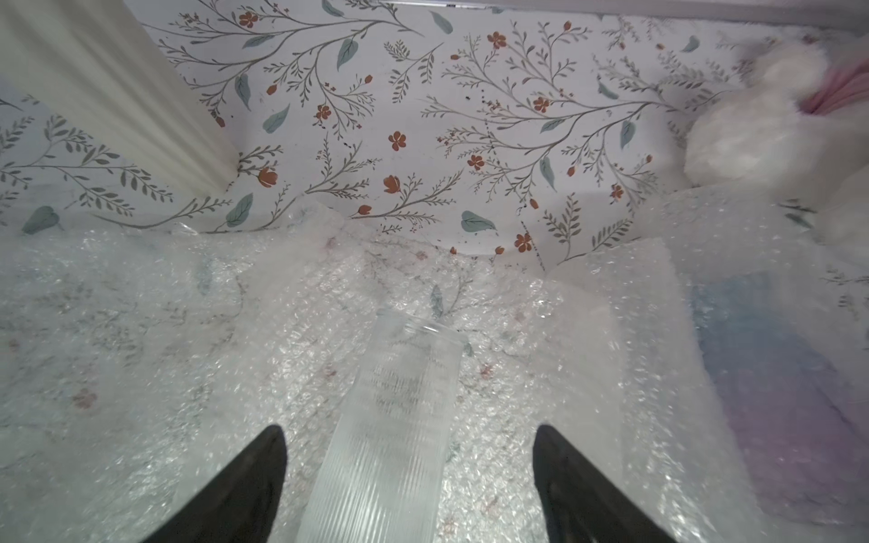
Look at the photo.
in-plane offset from the gripper axis to the plush toy (m) = right: 0.254 and up: 0.065
remaining end effector advance to the plush toy (m) = 0.182
